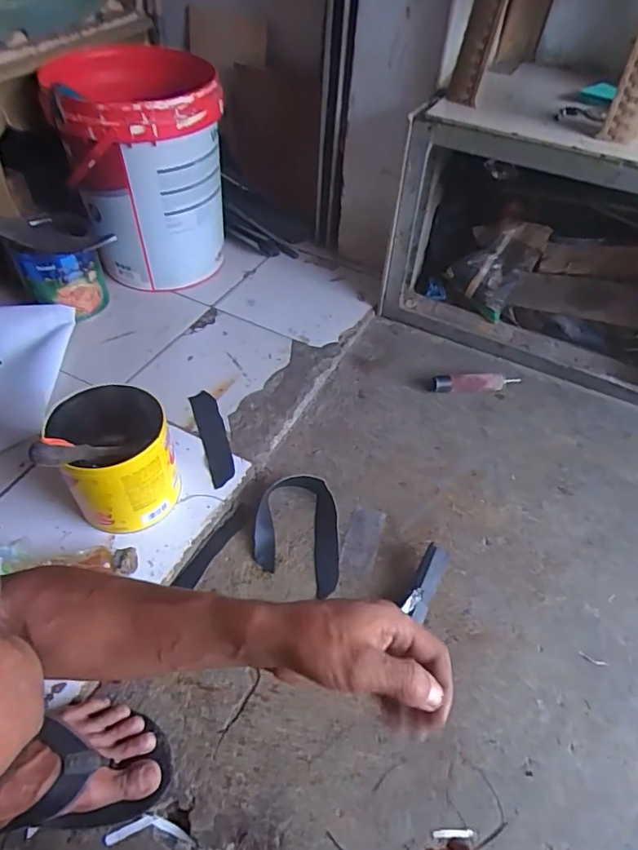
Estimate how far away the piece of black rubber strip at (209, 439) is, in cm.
87.0
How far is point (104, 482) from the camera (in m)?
0.66
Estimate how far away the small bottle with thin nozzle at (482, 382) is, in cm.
97.9
